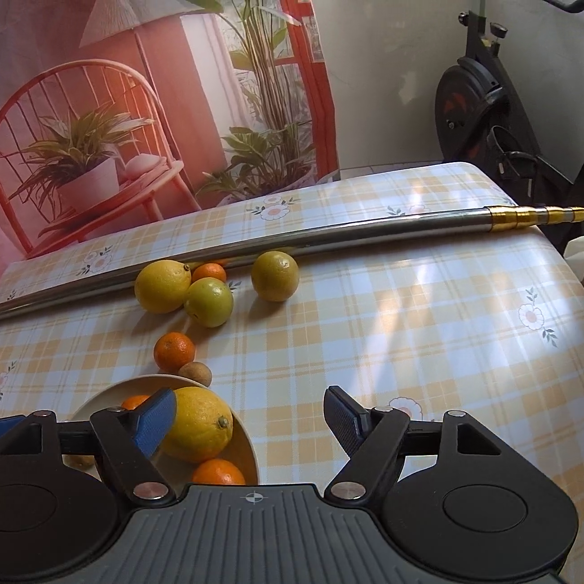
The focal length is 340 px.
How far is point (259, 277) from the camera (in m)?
0.31
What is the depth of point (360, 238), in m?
0.33
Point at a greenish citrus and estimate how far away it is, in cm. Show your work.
Position in the image: (208, 301)
Endpoints: (191, 285), (229, 318)
Size in the image = √((229 - 191)² + (318 - 285)²) = 50 px
Physical size ≈ 4.7 cm
Depth = focal length × physical size / size in the image = 340 × 4.7 / 50 = 32.0 cm
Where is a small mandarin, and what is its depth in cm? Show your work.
Position in the image: (210, 272)
Endpoints: (192, 272), (226, 272)
Size in the image = 226 - 192 = 34 px
Physical size ≈ 3.4 cm
Depth = focal length × physical size / size in the image = 340 × 3.4 / 34 = 34.0 cm
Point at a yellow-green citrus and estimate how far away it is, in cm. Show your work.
Position in the image: (275, 275)
Endpoints: (275, 250), (275, 302)
Size in the image = 302 - 250 = 52 px
Physical size ≈ 4.8 cm
Depth = focal length × physical size / size in the image = 340 × 4.8 / 52 = 31.4 cm
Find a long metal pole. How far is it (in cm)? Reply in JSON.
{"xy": [356, 232], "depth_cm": 32.7}
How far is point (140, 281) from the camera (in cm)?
32.7
